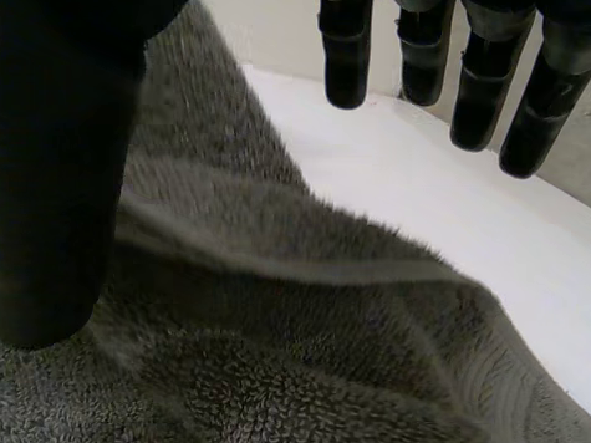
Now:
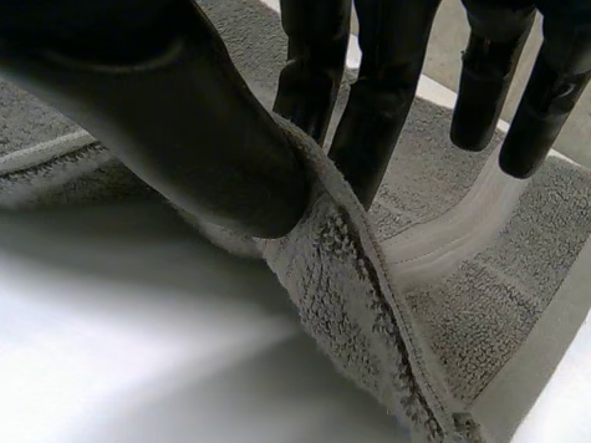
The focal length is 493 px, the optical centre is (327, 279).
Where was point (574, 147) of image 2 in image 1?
out of view
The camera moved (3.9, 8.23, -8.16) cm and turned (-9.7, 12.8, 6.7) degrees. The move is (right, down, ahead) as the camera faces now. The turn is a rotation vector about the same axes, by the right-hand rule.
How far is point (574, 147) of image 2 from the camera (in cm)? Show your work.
Same point in image 1: out of view, so can't triangulate
Depth by eye ≈ 61.6 cm
